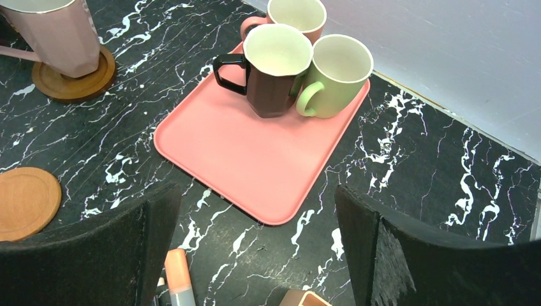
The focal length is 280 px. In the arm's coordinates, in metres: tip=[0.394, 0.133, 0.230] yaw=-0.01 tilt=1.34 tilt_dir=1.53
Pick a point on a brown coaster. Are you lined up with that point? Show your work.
Brown coaster: at (68, 89)
Going straight down, the gripper lands at: (244, 248)
Error right in the picture ≈ -0.255 m
Error up in the picture ≈ 0.210 m
Picture right, in the arm's axes = (cos(yaw), sin(yaw)) = (cos(-0.01), sin(-0.01)) = (1.000, -0.010)
Picture up, in the arm's axes = (-sin(yaw), cos(yaw)) = (0.010, 1.000)
Move = error right × picture right + error up × picture up = -0.255 × (1.000, -0.010) + 0.210 × (0.010, 1.000) = (-0.253, 0.213) m
Target = tip + move = (0.394, 0.133) + (-0.253, 0.213) = (0.141, 0.346) m
Length of the move = √((-0.253)² + 0.213²) = 0.331 m
Lined up (within 0.02 m)? 0.331 ≥ 0.02, so no
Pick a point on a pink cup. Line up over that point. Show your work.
Pink cup: at (53, 23)
Going straight down, the gripper lands at: (244, 248)
Error right in the picture ≈ -0.225 m
Error up in the picture ≈ 0.224 m
Picture right, in the arm's axes = (cos(yaw), sin(yaw)) = (cos(-0.01), sin(-0.01)) = (1.000, -0.010)
Picture up, in the arm's axes = (-sin(yaw), cos(yaw)) = (0.010, 1.000)
Move = error right × picture right + error up × picture up = -0.225 × (1.000, -0.010) + 0.224 × (0.010, 1.000) = (-0.223, 0.226) m
Target = tip + move = (0.394, 0.133) + (-0.223, 0.226) = (0.171, 0.359) m
Length of the move = √((-0.223)² + 0.226²) = 0.317 m
Lined up to begin with (within 0.02 m)? 0.317 ≥ 0.02, so no
